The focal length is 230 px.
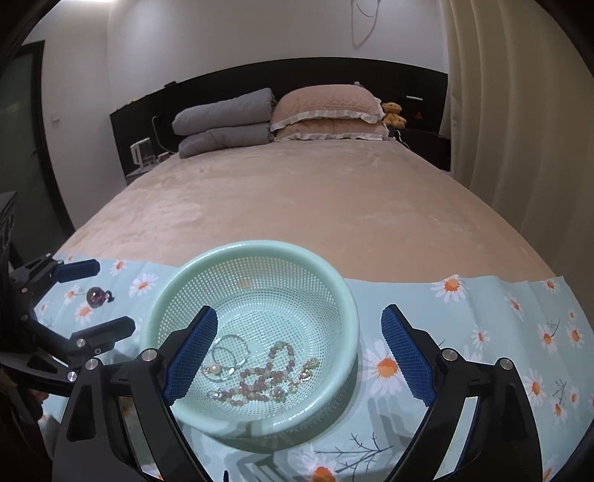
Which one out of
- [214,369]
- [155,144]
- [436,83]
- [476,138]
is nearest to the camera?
[214,369]

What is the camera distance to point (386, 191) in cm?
54.6

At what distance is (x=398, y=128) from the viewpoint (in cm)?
125.8

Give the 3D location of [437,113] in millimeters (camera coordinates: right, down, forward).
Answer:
(1120, -1053, 1316)

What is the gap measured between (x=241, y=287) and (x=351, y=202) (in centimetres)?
33.1

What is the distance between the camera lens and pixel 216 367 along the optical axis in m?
0.220

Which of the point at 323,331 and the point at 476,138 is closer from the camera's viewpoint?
the point at 323,331

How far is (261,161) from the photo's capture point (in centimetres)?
88.0

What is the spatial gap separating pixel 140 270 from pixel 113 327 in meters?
0.286

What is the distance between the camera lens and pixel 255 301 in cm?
29.3

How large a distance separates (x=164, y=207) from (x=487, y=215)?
916mm

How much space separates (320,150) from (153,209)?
0.726m

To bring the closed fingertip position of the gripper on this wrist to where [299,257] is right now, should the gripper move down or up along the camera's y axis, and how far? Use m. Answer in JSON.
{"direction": "up", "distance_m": 0.024}

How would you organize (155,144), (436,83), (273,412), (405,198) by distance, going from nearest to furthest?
(273,412) → (405,198) → (436,83) → (155,144)

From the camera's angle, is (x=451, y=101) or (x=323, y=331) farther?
(x=451, y=101)

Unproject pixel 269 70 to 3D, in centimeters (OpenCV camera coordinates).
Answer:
(-19.2, -127.4, 128.1)

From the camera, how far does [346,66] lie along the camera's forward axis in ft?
4.050

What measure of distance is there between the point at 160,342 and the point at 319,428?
177mm

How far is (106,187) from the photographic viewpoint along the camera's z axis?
157.0cm

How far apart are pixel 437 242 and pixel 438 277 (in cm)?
10.2

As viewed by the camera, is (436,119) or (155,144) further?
(155,144)

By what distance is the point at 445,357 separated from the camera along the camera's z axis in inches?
2.59

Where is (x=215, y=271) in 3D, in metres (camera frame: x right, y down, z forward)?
(-0.098, 0.030, 0.265)

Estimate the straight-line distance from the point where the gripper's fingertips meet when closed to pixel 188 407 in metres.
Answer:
0.123

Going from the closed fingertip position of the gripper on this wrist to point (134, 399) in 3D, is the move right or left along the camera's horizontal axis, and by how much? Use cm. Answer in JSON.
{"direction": "left", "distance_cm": 5.2}

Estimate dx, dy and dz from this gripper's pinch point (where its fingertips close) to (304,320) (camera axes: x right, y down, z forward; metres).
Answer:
(0.009, 0.053, 0.138)

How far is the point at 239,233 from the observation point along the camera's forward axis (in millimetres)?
436
